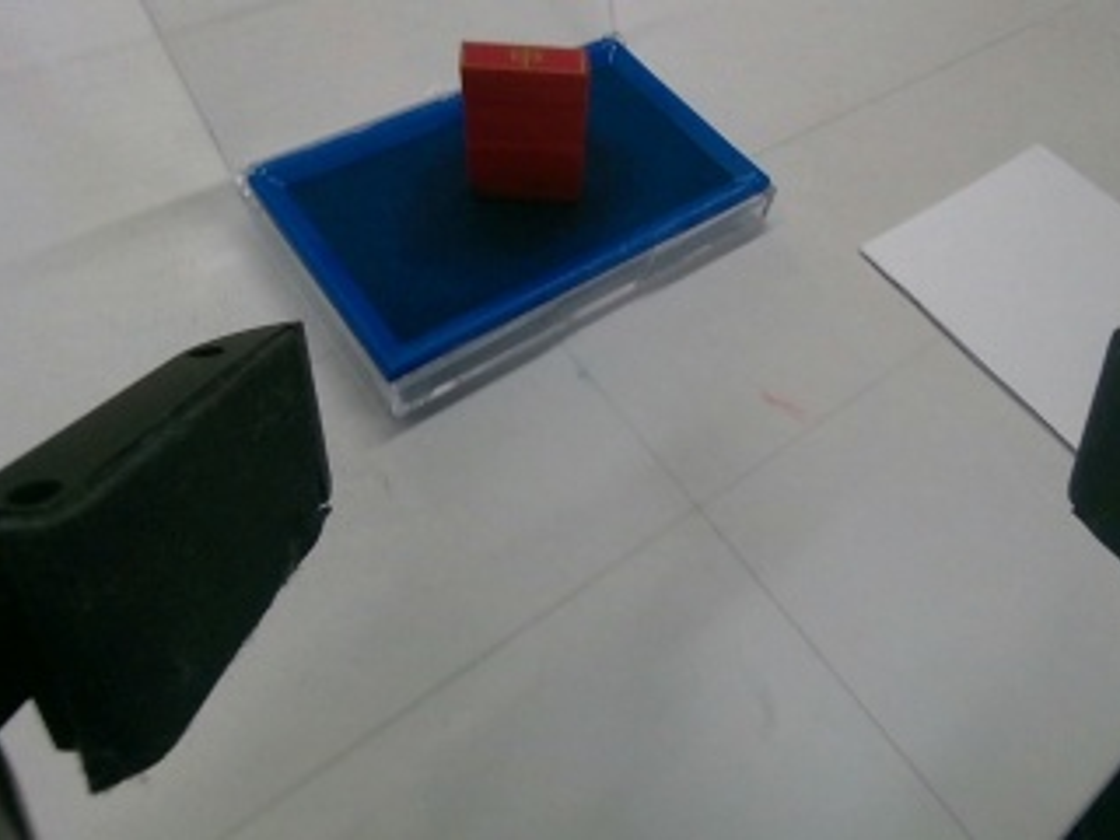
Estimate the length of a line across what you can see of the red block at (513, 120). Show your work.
True size ≈ 3.2 cm
Edges: (467, 120), (586, 120)
Apparent size = 586 − 467 = 119 px
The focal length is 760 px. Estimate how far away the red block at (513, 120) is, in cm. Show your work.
Distance = focal length × true size ÷ apparent size = 760 × 3.2 ÷ 119 = 20.4 cm
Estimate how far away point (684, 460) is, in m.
0.203
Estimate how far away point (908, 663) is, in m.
0.182
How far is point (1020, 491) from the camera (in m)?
0.210
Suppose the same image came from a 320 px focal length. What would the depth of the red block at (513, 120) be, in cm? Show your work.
Distance = focal length × true size ÷ apparent size = 320 × 3.2 ÷ 119 = 8.6 cm
